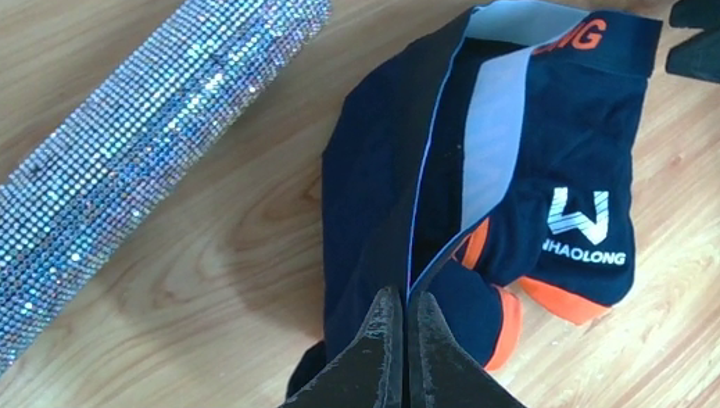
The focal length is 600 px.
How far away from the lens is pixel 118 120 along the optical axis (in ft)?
0.647

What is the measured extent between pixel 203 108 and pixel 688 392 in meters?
0.410

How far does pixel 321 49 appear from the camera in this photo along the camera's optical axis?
10.17 inches

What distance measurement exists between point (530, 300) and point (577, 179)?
77 mm

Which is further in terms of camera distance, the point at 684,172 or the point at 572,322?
the point at 684,172

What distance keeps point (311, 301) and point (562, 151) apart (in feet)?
0.485

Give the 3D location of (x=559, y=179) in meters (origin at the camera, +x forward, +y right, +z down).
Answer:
(0.303, 0.103, -0.012)

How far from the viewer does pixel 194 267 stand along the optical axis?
25.3cm

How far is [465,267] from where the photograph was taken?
0.265 m

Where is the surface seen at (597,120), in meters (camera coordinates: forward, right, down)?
(0.310, 0.126, -0.044)

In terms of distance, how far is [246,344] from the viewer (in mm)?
269

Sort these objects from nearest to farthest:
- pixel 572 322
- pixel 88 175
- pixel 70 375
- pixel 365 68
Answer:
pixel 88 175
pixel 70 375
pixel 365 68
pixel 572 322

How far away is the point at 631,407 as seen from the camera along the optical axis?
0.399 meters

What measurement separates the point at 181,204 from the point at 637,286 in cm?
28.9

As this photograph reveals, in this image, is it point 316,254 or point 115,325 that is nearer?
point 115,325

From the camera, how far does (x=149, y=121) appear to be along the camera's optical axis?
19.9cm

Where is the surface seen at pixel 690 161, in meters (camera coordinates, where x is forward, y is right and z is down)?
(0.376, 0.216, -0.028)

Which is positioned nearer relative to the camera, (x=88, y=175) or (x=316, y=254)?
(x=88, y=175)

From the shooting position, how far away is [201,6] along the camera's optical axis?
0.206 m

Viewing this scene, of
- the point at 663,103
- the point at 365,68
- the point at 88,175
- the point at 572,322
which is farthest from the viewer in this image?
the point at 663,103

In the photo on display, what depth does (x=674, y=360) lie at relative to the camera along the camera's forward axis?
411mm

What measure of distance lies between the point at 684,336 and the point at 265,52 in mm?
363

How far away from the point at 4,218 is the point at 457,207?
16.6 centimetres
